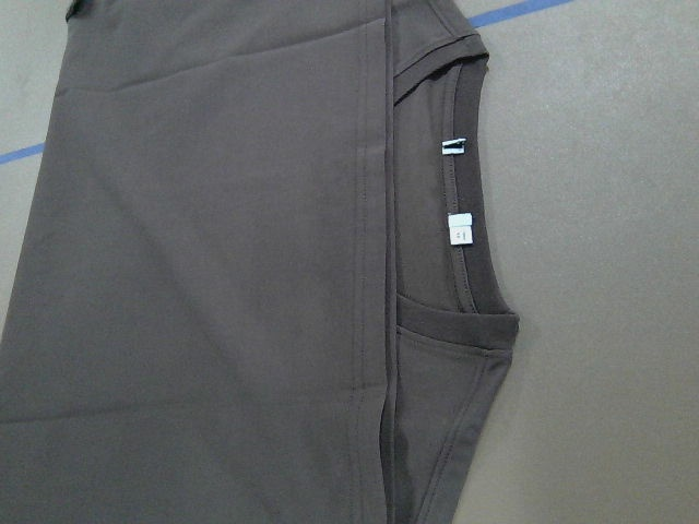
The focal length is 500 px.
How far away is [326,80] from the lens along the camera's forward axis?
364mm

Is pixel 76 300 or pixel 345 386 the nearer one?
pixel 345 386

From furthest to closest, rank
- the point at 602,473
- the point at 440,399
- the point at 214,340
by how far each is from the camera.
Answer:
the point at 214,340
the point at 440,399
the point at 602,473

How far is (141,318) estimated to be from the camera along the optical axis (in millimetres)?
355

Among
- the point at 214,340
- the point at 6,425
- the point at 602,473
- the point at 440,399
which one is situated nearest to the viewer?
the point at 602,473

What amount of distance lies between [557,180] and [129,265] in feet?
0.976

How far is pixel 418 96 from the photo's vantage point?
33.3cm

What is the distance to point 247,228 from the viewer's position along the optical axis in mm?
347

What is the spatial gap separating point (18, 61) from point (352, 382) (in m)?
0.492

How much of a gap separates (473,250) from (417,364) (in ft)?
0.234

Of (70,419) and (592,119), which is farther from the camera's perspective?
(70,419)

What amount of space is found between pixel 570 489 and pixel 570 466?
0.033ft

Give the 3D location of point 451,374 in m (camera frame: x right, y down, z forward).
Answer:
(0.054, 0.062, 0.271)

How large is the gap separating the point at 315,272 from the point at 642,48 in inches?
9.15

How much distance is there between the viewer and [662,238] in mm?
257

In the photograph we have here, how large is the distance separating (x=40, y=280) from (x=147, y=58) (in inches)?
8.21

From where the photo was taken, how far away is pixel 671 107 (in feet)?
0.900

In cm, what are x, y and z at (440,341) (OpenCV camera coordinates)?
(5.0, 4.5, 27.9)

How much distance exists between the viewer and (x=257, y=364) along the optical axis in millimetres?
313

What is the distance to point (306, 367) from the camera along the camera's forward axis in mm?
301

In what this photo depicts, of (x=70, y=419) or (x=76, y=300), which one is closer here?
(x=70, y=419)

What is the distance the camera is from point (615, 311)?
0.254 meters

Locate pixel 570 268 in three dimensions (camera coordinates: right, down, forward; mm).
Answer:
(116, 4, 268)
